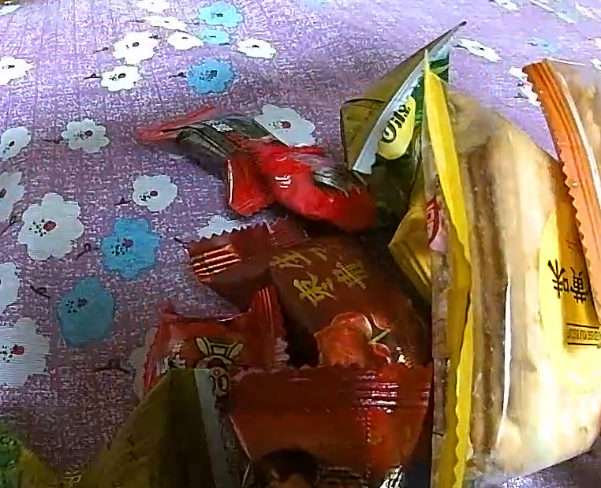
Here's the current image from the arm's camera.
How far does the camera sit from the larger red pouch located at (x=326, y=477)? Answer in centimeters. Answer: That's 7.8 centimeters.
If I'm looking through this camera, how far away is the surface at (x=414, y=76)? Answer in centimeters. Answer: I'd estimate 11.9 centimeters.
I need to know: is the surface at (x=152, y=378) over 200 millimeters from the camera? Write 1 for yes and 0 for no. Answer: 0
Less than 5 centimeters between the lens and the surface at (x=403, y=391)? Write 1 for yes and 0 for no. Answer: 0
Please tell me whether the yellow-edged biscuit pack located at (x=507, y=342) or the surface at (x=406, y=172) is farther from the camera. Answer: The surface at (x=406, y=172) is the more distant one.
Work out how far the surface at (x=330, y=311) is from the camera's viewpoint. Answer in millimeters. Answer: 108 millimeters, roughly.
